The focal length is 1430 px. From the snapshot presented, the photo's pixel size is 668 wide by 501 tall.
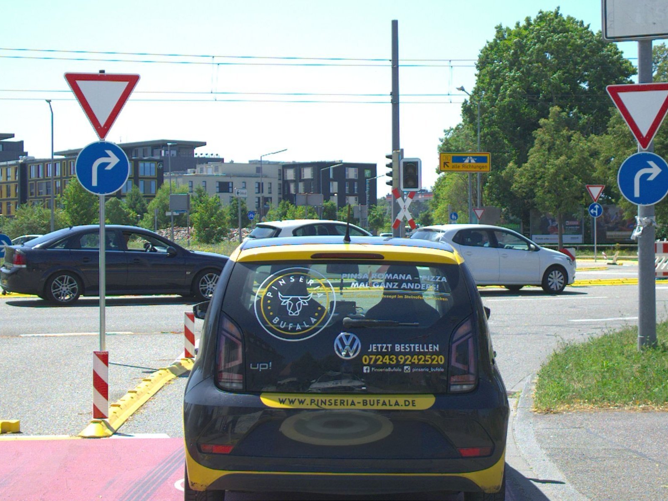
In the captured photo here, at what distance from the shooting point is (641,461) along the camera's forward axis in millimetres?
9495

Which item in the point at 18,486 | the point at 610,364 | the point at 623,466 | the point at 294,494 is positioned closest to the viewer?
the point at 294,494

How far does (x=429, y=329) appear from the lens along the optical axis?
21.7 ft

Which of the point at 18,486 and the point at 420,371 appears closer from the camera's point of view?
the point at 420,371

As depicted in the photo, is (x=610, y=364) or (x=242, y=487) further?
(x=610, y=364)

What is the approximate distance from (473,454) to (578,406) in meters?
6.04

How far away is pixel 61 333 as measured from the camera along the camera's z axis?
20.1 m

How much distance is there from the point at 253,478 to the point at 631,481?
10.7ft

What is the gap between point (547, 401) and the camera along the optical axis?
1240cm

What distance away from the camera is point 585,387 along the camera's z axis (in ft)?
42.6

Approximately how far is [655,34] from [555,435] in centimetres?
673

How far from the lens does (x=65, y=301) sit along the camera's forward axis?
26.4m

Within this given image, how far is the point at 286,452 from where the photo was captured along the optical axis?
6522 mm

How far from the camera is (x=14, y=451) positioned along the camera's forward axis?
9794mm

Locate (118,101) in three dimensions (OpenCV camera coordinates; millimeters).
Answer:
(-2435, -1671, 16159)

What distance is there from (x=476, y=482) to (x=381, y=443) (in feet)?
1.55

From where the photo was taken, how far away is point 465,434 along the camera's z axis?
650 centimetres

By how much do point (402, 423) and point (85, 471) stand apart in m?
3.16

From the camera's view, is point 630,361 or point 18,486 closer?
point 18,486

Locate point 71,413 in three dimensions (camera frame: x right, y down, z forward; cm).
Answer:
(-212, 131, 1160)

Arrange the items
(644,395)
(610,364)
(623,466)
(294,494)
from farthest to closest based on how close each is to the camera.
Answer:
(610,364)
(644,395)
(623,466)
(294,494)

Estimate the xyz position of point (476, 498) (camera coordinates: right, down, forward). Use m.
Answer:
(0.64, 1.12, 6.49)

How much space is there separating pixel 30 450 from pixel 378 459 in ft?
13.4
